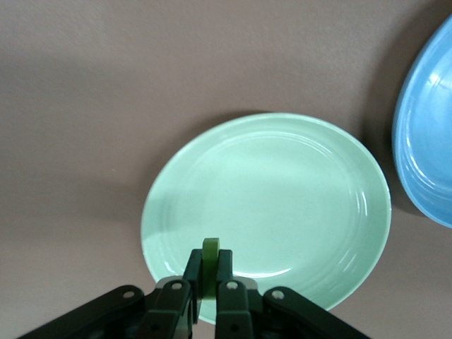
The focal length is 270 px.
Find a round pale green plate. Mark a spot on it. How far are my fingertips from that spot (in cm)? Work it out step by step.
Where the fingertips would meet: at (211, 276), depth: about 16.4 cm
Round pale green plate: at (291, 192), depth: about 22.8 cm
Forward = object depth - fingertip depth = 22.8 - 16.4 = 6.4 cm
Right of the fingertips: about 6.3 cm
Down from the fingertips: about -4.6 cm
Total distance = sqrt(forward^2 + right^2 + down^2) = sqrt(6.4^2 + 6.3^2 + (-4.6)^2) = 10.1 cm
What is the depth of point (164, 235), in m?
0.223
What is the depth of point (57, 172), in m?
0.214
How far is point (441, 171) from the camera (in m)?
0.232
